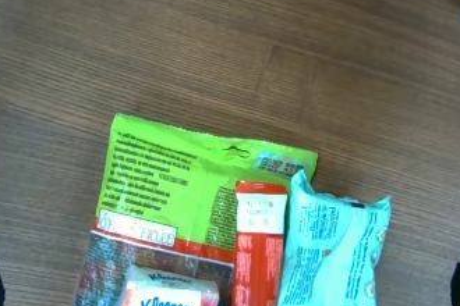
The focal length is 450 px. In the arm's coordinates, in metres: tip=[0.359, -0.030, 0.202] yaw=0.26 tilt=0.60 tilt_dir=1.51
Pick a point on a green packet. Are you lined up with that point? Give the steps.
Green packet: at (174, 167)
Where the gripper would land if it went straight down: (161, 205)
Gap right in the picture: about 0.008 m
Gap up in the picture: about 0.024 m
Picture right, in the arm's axes = (cos(yaw), sin(yaw)) = (cos(0.26), sin(0.26)) = (0.966, 0.257)
Picture up, in the arm's axes = (-sin(yaw), cos(yaw)) = (-0.257, 0.966)
Move = gap right * picture right + gap up * picture up = 0.008 * (0.966, 0.257) + 0.024 * (-0.257, 0.966) = (0.002, 0.025) m
Goal = tip + move = (0.359, -0.030) + (0.002, 0.025) = (0.361, -0.005) m
Length of the move = sqrt(0.002^2 + 0.025^2) = 0.025 m
Lined up (within 0.02 m)? 0.025 >= 0.02, so no
